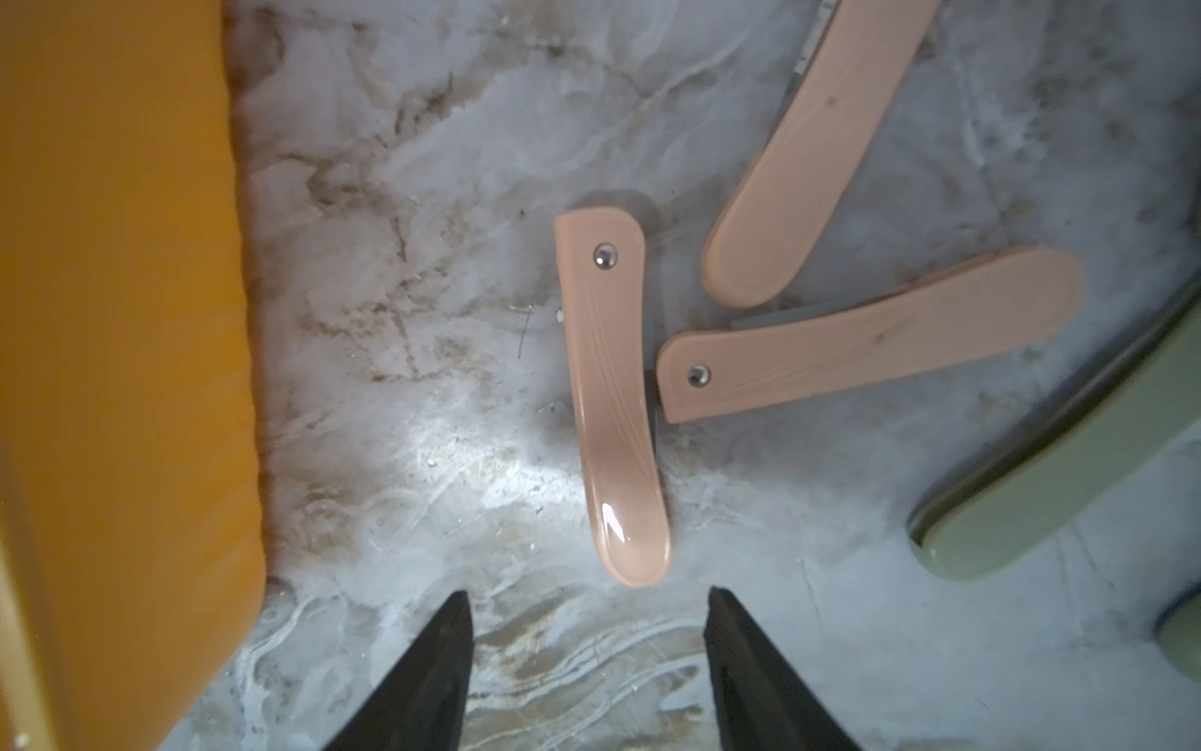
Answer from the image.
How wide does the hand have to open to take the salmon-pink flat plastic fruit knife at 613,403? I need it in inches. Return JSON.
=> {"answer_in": 0.7}
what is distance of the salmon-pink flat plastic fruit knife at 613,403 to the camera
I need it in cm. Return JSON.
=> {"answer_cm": 11.1}
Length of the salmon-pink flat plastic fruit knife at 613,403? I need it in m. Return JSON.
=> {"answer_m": 0.099}
